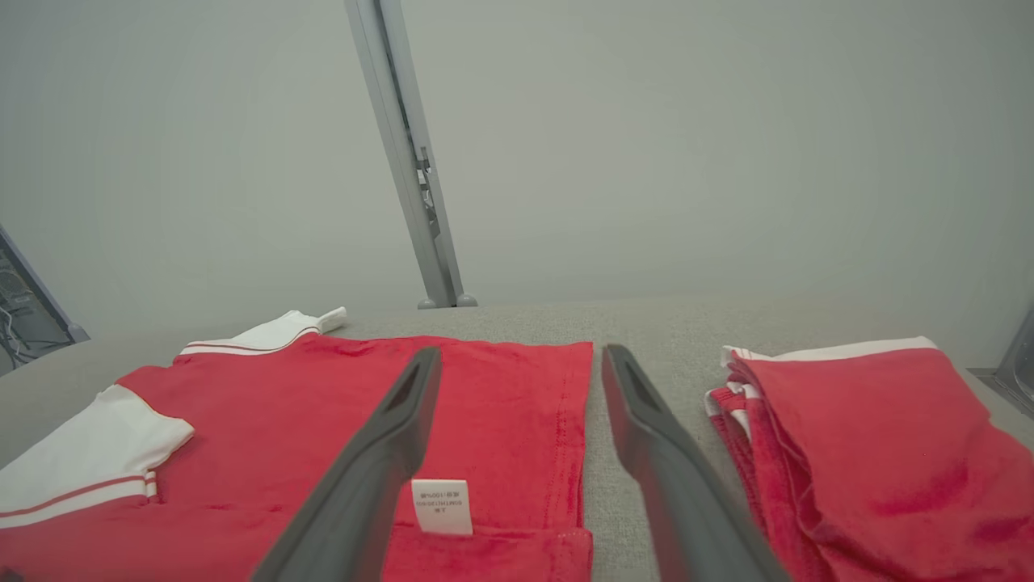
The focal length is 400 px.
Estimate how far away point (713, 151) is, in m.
0.559
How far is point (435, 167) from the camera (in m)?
0.642
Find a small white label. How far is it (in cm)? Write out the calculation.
Position in the image: (439, 494)
Endpoints: (415, 507), (468, 507)
Apparent size = 468 − 415 = 53 px
Actual size ≈ 2.5 cm
Depth = focal length × actual size ÷ apparent size = 400 × 2.5 ÷ 53 = 18.9 cm
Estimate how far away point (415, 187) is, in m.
0.662
